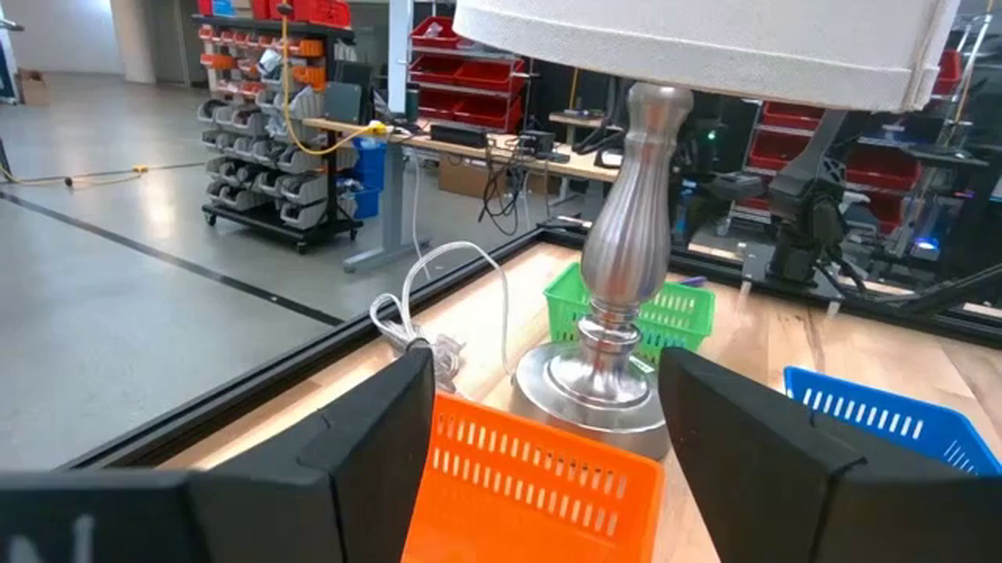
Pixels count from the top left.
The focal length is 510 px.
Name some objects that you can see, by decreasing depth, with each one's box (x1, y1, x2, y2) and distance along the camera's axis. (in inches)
red storage bin: [418, 91, 462, 120]; 194.3 in
red storage bin: [454, 97, 523, 133]; 193.5 in
red storage bin: [410, 56, 462, 84]; 189.4 in
red storage bin: [456, 59, 524, 92]; 186.1 in
cardboard box: [16, 69, 50, 106]; 176.7 in
blue storage bin: [352, 136, 387, 191]; 121.4 in
gray storage bin: [277, 175, 327, 205]; 102.8 in
wooden desk: [164, 244, 1002, 563]; 22.5 in
green plastic basket: [545, 263, 715, 366]; 20.9 in
silver metal table lamp: [512, 83, 694, 460]; 14.2 in
blue plastic basket: [784, 368, 1002, 475]; 13.7 in
orange plastic basket: [404, 394, 664, 563]; 12.0 in

